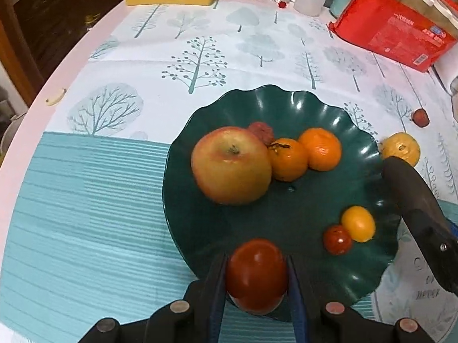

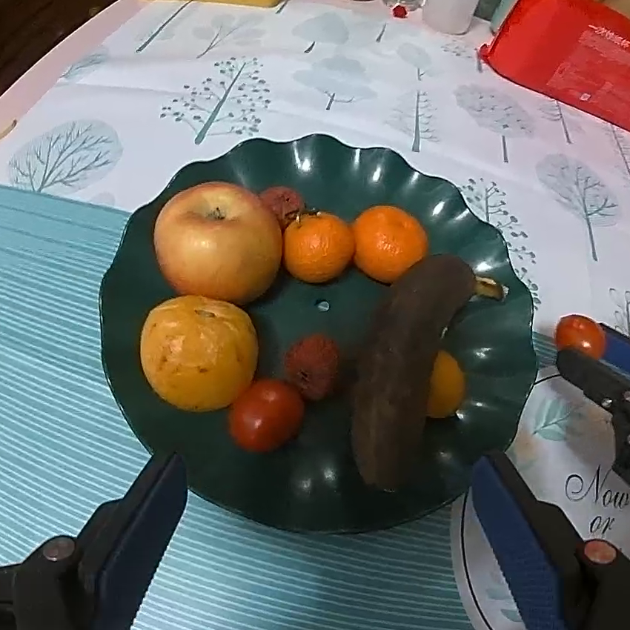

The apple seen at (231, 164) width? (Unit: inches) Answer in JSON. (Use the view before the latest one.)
{"result_in": 2.4}

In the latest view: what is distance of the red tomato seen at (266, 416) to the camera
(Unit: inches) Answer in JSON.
{"result_in": 7.9}

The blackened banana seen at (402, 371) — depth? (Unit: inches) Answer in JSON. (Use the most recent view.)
{"result_in": 7.4}

